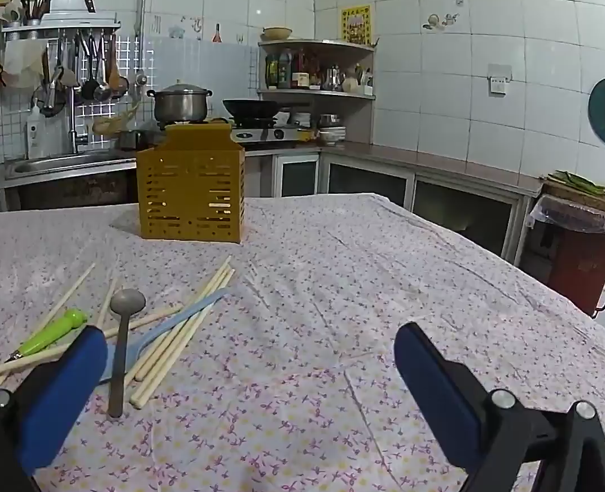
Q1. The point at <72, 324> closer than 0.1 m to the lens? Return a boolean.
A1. false

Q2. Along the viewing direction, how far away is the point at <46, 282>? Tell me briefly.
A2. About 0.32 m.

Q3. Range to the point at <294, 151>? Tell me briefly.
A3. Somewhere near 1.66 m.

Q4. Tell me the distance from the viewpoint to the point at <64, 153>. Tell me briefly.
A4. It's roughly 1.29 m from the lens.

